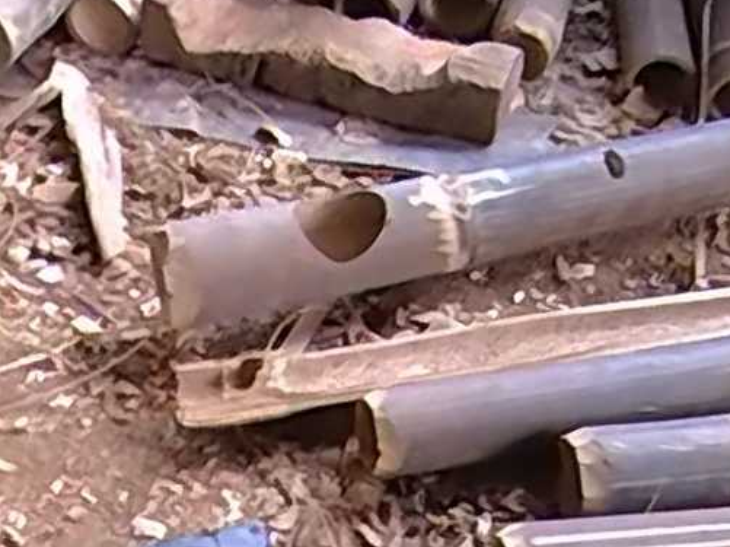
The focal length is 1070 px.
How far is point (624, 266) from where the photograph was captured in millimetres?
718

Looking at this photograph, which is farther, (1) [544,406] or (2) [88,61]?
(2) [88,61]

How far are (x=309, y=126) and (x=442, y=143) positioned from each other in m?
0.11

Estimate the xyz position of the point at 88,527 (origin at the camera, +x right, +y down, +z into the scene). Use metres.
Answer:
(-0.141, 0.130, 0.554)

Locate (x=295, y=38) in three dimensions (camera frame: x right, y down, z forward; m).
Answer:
(-0.053, -0.181, 0.845)

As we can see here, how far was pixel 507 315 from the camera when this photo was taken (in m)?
0.67

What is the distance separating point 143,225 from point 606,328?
0.33 m

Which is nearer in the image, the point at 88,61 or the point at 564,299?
the point at 564,299

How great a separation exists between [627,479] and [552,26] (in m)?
0.48

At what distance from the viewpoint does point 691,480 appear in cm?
53.2

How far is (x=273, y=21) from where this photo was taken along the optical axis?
0.86 m

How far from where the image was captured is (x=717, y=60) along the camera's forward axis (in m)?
0.88

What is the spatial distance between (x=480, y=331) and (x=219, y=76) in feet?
1.11

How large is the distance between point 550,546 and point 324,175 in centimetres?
37.8

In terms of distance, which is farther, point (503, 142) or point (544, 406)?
point (503, 142)

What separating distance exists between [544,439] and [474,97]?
1.048ft

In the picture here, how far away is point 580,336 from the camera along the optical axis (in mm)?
650

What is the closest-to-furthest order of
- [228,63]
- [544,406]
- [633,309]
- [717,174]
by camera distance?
[544,406] < [633,309] < [717,174] < [228,63]

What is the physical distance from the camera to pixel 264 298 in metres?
0.66

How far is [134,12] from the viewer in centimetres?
86.3

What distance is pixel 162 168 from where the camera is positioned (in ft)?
2.60

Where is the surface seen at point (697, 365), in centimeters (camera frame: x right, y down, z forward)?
(19.0, 5.2, 60.1)

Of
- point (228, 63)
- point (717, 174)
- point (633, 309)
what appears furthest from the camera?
point (228, 63)
